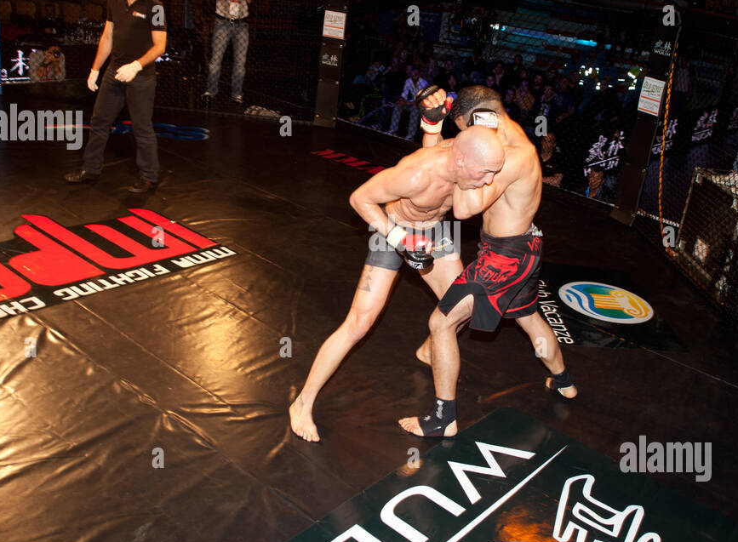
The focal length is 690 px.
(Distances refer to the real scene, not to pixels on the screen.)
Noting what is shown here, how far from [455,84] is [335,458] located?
238 inches

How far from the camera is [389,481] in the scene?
3.02 meters

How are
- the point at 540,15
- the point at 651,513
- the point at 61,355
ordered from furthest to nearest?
the point at 540,15
the point at 61,355
the point at 651,513

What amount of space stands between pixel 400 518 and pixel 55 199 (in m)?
4.03

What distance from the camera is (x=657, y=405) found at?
12.4 feet

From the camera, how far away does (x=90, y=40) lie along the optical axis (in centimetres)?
1044

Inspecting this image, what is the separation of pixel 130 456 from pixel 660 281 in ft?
13.7

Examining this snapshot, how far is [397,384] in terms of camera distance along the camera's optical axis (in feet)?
12.3

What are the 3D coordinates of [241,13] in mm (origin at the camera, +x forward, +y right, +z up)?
(8167, -1461, 2976)

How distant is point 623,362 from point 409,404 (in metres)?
1.50

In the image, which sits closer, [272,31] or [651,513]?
[651,513]

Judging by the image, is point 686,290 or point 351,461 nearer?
point 351,461

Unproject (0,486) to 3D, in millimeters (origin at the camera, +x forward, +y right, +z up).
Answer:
(2825, -1442, -847)

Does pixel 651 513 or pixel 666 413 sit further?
pixel 666 413

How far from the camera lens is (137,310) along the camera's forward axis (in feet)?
13.7

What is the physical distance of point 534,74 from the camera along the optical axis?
8.75m

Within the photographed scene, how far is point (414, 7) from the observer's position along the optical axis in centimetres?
1000

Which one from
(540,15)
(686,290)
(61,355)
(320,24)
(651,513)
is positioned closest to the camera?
(651,513)

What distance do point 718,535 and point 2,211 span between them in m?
5.03

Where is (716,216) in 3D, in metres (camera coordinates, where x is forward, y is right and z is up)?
(5.17, 2.67, 0.42)

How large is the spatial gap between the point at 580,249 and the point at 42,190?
14.4 feet

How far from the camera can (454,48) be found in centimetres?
1021

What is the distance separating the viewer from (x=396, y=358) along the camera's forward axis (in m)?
3.99
